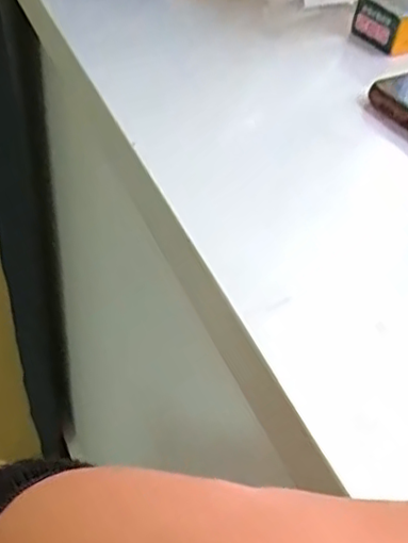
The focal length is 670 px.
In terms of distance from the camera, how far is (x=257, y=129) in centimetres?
50.1

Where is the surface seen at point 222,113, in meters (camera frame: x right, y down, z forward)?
(0.011, -0.107, 0.491)

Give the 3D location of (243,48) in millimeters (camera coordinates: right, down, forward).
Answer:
(23, -141, 466)

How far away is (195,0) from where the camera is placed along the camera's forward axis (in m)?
0.50

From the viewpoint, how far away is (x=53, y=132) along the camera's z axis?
29.72 inches

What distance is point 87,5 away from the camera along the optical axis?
0.48 meters

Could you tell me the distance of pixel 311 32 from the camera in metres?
0.47

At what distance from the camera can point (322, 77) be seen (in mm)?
485

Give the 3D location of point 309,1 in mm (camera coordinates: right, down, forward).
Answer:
(62, -161, 449)

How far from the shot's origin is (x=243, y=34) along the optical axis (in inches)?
18.16

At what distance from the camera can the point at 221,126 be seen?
0.50 meters

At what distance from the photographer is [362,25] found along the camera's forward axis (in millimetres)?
463
